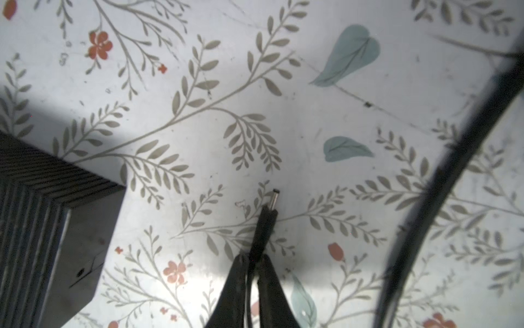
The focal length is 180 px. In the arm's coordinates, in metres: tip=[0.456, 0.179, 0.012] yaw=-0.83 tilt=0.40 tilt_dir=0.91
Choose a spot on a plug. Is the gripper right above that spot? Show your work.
Plug: at (262, 227)
Spot straight below the gripper: (250, 262)
Offset right in the picture ≈ 0.006 m
Offset up in the picture ≈ 0.019 m
Picture right, in the arm's axes = (cos(yaw), sin(yaw)) = (cos(-0.83), sin(-0.83)) = (0.675, -0.738)
Picture up, in the arm's axes = (-sin(yaw), cos(yaw)) = (0.738, 0.675)
Move = offset right · picture right + offset up · picture up = 0.006 · (0.675, -0.738) + 0.019 · (0.738, 0.675) = (0.018, 0.008) m
New position = tip + move = (0.456, 0.179) + (0.018, 0.008) = (0.474, 0.187) m
Length of the move = √(0.018² + 0.008²) = 0.01970 m
Lined up (within 0.02 m)? 0.01970 < 0.02, so yes
